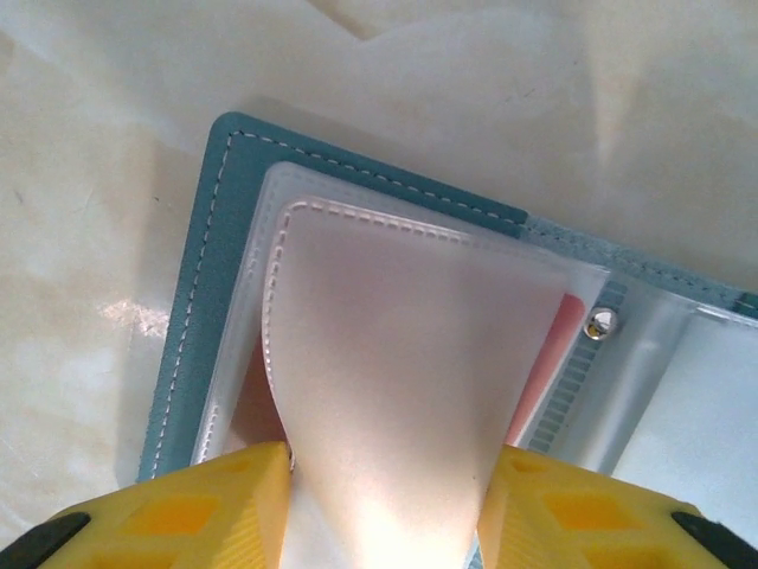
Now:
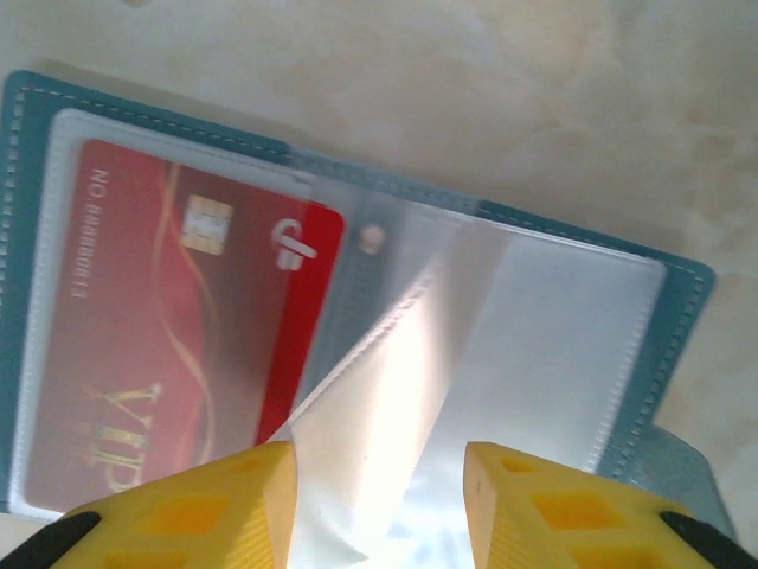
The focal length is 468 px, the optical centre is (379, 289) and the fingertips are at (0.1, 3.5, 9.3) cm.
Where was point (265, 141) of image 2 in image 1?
[502, 208]
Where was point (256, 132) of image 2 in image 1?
[492, 197]
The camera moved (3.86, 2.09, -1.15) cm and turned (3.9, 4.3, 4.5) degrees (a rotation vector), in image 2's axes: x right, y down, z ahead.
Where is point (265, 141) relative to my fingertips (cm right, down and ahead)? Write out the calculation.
In image 1: (502, 208)
Lens distortion: small
Without the rotation = (502, 208) rotated by (-3.9, -4.3, -4.5) degrees = (459, 234)
Disparity in x = 459 − 265 = 194 px
Pixels from centre = 459 − 379 = 80 px
Depth = (focal length × move right − pixels from centre × move ahead) / disparity = (468 × 3.86 − 80 × (-1.15)) / 194 = (1806.48 − (-92)) / 194 = 1898.48 / 194 = 9.8 cm
Right of the camera = (x − centre x) × depth / focal length = (265 − 379) × 9.8 / 468 = -2.4 cm
Down from the camera = (y − centre y) × depth / focal length = (141 − 289) × 9.8 / 468 = -3.1 cm
From the fingertips = (right, down, depth) − fingertips = (-2.4, -3.1, 9.8) − (0.1, 3.5, 9.3) = (-2.5, -6.6, 0.5) cm
Is that point where the fingertips would close? no
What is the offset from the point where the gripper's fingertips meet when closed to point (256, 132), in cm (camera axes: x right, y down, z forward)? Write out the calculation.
In image 1: (492, 197)
Lens distortion: small
Without the rotation = (492, 197) rotated by (-3.9, -4.3, -4.5) degrees = (448, 224)
Disparity in x = 448 − 256 = 192 px
Pixels from centre = 448 − 379 = 69 px
Depth = (focal length × move right − pixels from centre × move ahead) / disparity = (468 × 3.86 − 69 × (-1.15)) / 192 = (1806.48 − (-79.35)) / 192 = 1885.83 / 192 = 9.8 cm
Right of the camera = (x − centre x) × depth / focal length = (256 − 379) × 9.8 / 468 = -2.6 cm
Down from the camera = (y − centre y) × depth / focal length = (132 − 289) × 9.8 / 468 = -3.3 cm
From the fingertips = (right, down, depth) − fingertips = (-2.6, -3.3, 9.8) − (0.1, 3.5, 9.3) = (-2.7, -6.8, 0.5) cm
Is that point where the fingertips would close? no
